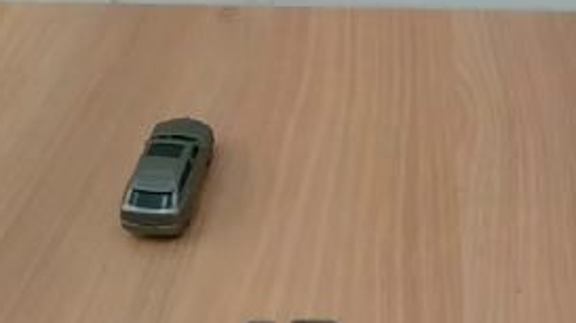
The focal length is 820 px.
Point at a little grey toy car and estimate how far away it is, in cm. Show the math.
Location: (161, 193)
Edges: (137, 165), (198, 190)
Size in the image = √((198 - 137)² + (190 - 165)²) = 66 px
Actual size ≈ 2.6 cm
Distance = focal length · actual size / size in the image = 820 · 2.6 / 66 = 32.3 cm
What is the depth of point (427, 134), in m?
0.382
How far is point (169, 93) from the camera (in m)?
0.410
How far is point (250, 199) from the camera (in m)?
0.342
